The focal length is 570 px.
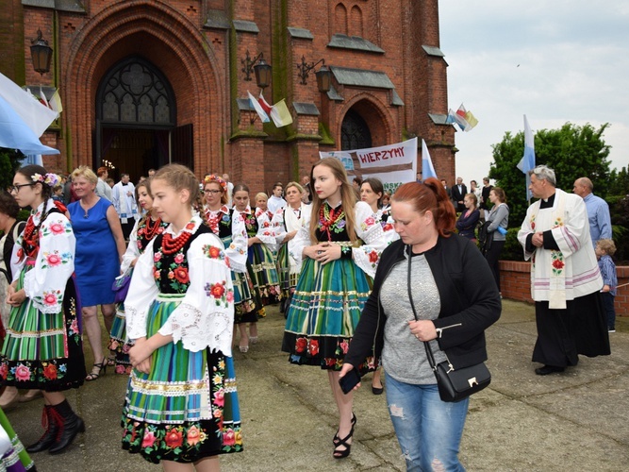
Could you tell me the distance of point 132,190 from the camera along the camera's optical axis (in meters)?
14.8

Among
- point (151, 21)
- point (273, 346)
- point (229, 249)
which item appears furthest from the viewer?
point (151, 21)

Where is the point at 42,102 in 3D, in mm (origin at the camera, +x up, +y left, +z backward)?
(3106, 6321, -13328)

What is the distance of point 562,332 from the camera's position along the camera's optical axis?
578 centimetres

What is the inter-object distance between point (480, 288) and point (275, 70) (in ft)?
55.2

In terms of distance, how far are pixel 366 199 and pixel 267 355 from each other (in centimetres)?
211

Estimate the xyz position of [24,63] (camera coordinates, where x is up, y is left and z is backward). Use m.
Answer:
(4.42, 7.43, -14.70)

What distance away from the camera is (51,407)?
4.13m

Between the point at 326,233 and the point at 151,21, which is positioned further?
the point at 151,21

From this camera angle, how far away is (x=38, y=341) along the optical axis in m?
4.04

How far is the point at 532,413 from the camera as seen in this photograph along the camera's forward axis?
4.66 m

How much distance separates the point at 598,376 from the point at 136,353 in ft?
15.7

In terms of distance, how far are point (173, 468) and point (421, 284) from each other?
1464 millimetres

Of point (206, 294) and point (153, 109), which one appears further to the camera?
point (153, 109)

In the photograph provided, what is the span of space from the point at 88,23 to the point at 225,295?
15.3 metres

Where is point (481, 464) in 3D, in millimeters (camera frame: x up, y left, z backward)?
(-1505, -1099, -3763)

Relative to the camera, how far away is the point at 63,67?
15.3 m

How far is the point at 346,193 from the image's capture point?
431 centimetres

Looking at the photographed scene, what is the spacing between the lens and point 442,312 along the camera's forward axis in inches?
103

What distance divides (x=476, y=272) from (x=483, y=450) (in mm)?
1978

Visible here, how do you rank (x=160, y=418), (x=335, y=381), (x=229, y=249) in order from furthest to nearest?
(x=229, y=249) → (x=335, y=381) → (x=160, y=418)

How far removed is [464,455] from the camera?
3.91m

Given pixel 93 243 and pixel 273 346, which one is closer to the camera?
pixel 93 243
